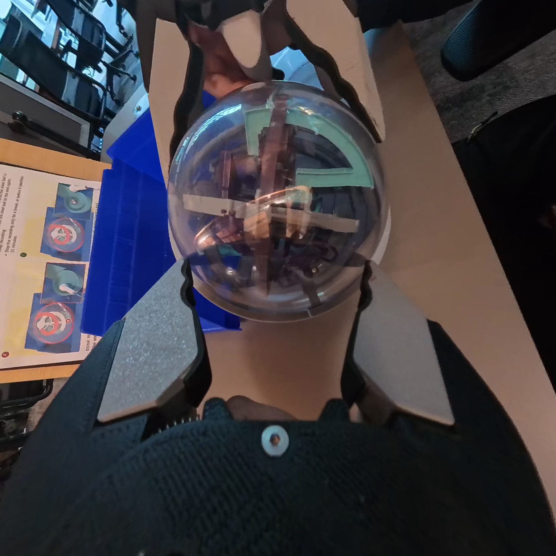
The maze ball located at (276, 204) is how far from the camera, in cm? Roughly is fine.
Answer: ~11 cm
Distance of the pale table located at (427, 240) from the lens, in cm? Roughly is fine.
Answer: ~20 cm
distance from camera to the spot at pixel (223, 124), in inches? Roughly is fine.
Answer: ~5 in
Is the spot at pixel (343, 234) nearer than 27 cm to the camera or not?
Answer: yes
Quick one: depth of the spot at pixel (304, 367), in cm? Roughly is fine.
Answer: ~23 cm
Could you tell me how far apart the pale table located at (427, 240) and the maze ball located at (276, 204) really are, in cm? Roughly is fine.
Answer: ~15 cm
